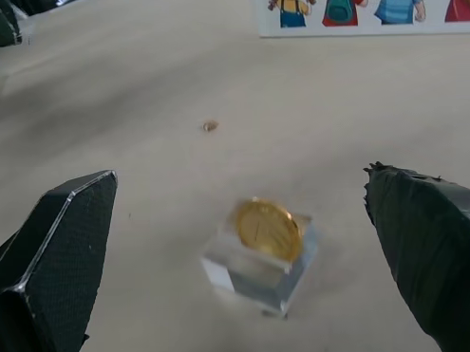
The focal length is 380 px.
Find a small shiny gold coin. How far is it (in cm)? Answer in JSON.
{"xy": [266, 228], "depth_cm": 13.1}
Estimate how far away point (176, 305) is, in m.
0.144
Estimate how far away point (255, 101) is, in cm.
23.2
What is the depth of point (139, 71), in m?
0.309
